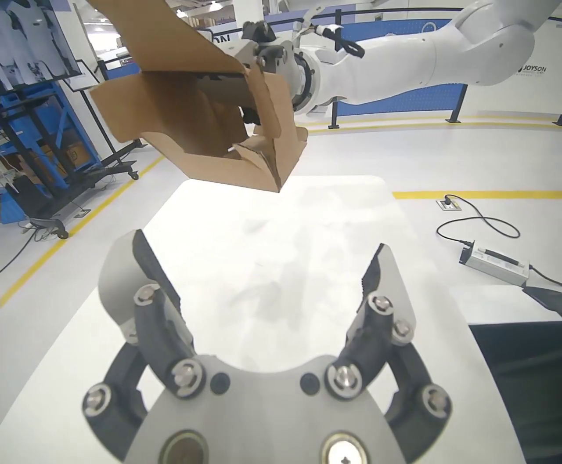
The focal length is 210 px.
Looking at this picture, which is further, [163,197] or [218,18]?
[218,18]

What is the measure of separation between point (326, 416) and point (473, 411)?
29.2 centimetres

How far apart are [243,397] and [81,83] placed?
10.515ft

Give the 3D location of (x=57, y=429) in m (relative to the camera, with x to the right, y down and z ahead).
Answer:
(-0.250, 0.228, 0.211)

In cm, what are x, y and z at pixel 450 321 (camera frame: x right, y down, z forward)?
(25.1, 11.8, 27.6)

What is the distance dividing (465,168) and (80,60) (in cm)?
393.4

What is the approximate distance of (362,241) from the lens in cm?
40.5

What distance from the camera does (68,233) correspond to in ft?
5.416

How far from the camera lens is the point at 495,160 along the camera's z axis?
170.4 cm

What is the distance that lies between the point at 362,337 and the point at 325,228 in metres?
0.386

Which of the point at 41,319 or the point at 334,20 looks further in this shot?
the point at 334,20

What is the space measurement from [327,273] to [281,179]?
0.242 m

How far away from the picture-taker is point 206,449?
45mm

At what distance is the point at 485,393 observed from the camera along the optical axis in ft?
0.682

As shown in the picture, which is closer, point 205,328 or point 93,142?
point 205,328

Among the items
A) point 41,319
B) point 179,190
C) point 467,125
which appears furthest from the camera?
point 467,125

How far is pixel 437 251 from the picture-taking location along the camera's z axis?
1082 millimetres

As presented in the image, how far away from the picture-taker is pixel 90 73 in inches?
83.07

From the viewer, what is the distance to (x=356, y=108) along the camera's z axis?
8.800 ft

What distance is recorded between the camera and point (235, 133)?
0.749 feet

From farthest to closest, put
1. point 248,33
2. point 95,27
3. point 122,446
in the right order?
1. point 95,27
2. point 248,33
3. point 122,446

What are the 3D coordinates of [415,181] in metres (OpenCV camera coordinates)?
(1.148, -0.424, 1.601)

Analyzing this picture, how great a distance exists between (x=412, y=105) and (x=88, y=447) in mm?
3619
